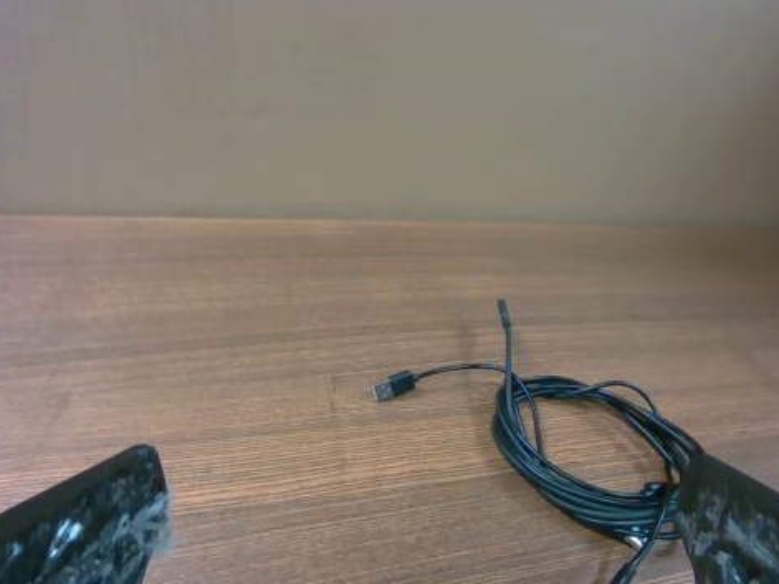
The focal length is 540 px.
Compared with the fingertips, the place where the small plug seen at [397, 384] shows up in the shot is higher.
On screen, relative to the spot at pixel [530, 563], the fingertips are higher.
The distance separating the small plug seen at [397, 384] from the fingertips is 27.8 centimetres.
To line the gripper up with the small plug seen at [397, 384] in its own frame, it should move 2.2 centimetres to the left and 15.1 centimetres down.
